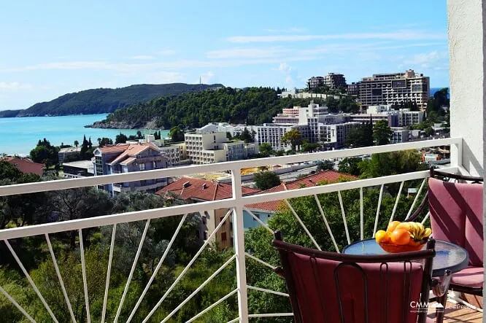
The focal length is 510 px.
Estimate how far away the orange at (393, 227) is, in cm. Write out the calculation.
Edge pixels: (396, 220), (388, 232)
Physical span: about 4.7 cm
Span in pixels = sqrt((396 - 388)^2 + (232 - 220)^2) = 14 px
Depth = focal length * physical span / span in pixels = 510 * 4.7 / 14 = 171.2 cm
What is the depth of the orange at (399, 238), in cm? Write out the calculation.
Edge pixels: (389, 236), (411, 236)
Physical span: about 6.7 cm
Span in pixels = 411 - 389 = 22 px
Depth = focal length * physical span / span in pixels = 510 * 6.7 / 22 = 155.3 cm
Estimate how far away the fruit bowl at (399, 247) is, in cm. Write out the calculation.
Edge pixels: (379, 245), (425, 245)
Physical span: about 14.3 cm
Span in pixels = 425 - 379 = 46 px
Depth = focal length * physical span / span in pixels = 510 * 14.3 / 46 = 158.5 cm
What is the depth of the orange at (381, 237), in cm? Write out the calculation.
Edge pixels: (374, 237), (389, 237)
Physical span: about 4.8 cm
Span in pixels = 389 - 374 = 15 px
Depth = focal length * physical span / span in pixels = 510 * 4.8 / 15 = 163.2 cm
